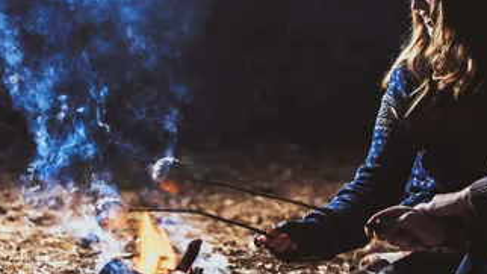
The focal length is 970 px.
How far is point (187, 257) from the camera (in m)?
4.051
